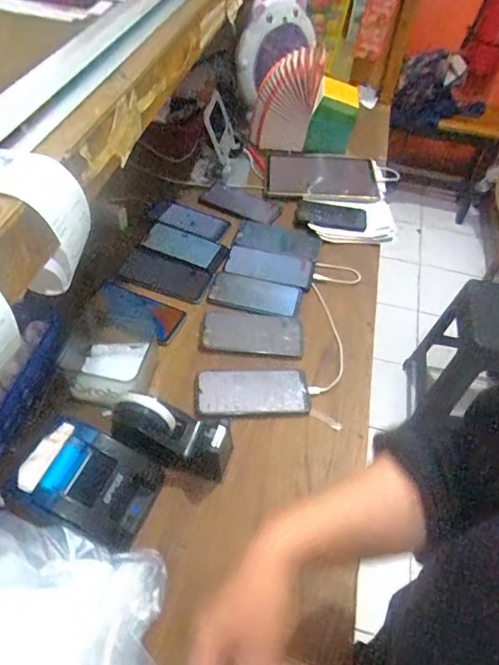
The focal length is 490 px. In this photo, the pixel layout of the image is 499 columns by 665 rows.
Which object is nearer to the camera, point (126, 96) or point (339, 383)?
point (126, 96)

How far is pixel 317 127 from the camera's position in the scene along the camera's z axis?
1.192 meters

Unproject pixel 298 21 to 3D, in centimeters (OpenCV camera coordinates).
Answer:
(13.2, -83.1, 130.0)

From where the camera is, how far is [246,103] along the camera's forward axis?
1221 mm

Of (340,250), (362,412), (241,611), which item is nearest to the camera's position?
(241,611)

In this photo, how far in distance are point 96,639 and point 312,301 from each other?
1.917 feet

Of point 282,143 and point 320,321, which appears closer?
point 320,321

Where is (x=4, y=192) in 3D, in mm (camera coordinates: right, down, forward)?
(-186, -107, 371)

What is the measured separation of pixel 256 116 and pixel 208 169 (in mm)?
224

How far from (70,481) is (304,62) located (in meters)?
1.018

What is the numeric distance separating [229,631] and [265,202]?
0.843 meters

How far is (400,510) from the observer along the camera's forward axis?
39.1 cm

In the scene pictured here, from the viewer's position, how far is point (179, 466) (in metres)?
0.643

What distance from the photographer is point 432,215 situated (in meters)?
2.272

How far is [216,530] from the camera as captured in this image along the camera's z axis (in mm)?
617

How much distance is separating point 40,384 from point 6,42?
461 millimetres

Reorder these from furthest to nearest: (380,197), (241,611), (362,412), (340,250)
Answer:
1. (380,197)
2. (340,250)
3. (362,412)
4. (241,611)

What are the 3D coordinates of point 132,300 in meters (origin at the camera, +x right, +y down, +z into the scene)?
(-0.199, -0.054, 0.825)

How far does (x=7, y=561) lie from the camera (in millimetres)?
533

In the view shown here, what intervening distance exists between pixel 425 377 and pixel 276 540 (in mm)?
1471

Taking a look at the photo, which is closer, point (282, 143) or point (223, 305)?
point (223, 305)

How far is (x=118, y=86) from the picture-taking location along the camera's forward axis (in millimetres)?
518

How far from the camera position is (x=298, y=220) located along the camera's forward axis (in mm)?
996
